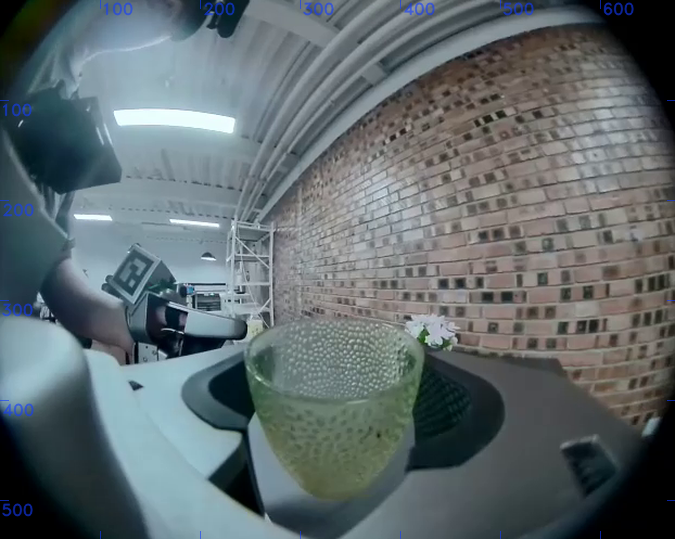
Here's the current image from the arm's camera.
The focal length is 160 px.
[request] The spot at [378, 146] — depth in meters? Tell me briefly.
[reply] Around 0.9 m.
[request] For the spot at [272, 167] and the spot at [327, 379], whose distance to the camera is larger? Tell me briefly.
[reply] Probably the spot at [272, 167].
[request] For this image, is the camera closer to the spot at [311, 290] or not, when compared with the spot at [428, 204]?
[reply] No.
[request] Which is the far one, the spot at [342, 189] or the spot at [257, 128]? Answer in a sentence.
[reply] My answer is the spot at [257, 128].
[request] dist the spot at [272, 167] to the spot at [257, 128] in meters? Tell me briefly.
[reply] Just about 0.6 m.
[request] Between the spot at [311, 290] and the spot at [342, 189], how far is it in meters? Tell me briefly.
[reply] Close to 0.9 m.
